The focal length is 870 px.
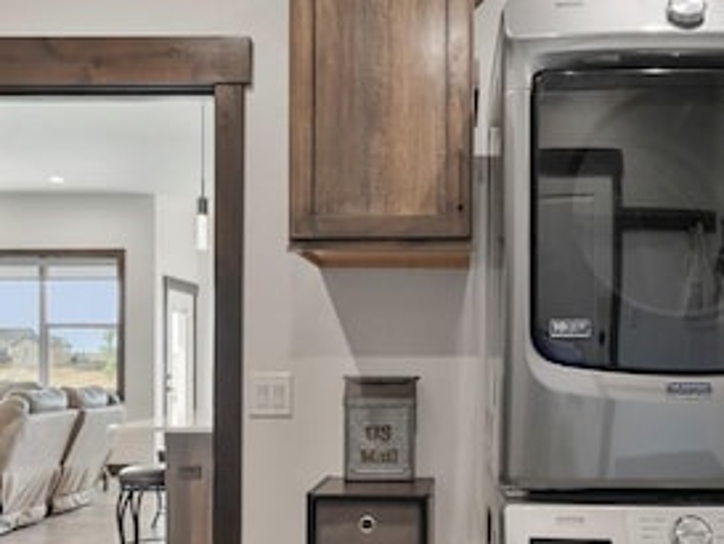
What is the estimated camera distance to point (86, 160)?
7.30 metres

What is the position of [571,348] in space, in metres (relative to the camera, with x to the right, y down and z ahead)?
(0.39, 0.14, 1.57)

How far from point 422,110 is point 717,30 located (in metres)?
0.73

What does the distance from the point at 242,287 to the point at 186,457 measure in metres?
2.44

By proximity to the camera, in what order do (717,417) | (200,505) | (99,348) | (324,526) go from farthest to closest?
(99,348) → (200,505) → (324,526) → (717,417)

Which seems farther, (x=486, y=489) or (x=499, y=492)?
(x=486, y=489)

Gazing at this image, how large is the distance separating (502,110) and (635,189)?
11.7 inches

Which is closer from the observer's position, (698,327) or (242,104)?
(698,327)

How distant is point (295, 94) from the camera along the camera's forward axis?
2130 mm

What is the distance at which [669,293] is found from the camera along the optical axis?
1.56m

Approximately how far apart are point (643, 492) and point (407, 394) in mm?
875

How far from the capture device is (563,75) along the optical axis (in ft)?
5.28

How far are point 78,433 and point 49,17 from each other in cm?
497

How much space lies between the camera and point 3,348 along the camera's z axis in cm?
909

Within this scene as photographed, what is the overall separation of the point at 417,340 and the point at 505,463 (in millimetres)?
906

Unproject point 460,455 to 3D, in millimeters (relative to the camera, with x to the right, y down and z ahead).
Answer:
(285, 526, 2435)

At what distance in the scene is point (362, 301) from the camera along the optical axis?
252cm

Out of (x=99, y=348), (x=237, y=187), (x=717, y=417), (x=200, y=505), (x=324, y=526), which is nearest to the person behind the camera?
(x=717, y=417)

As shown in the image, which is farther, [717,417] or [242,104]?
[242,104]

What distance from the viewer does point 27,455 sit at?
626 centimetres

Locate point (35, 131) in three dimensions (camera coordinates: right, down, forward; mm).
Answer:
(-2219, -941, 6378)

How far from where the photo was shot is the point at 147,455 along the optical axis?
27.2 ft

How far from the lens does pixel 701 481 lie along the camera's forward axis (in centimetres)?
154
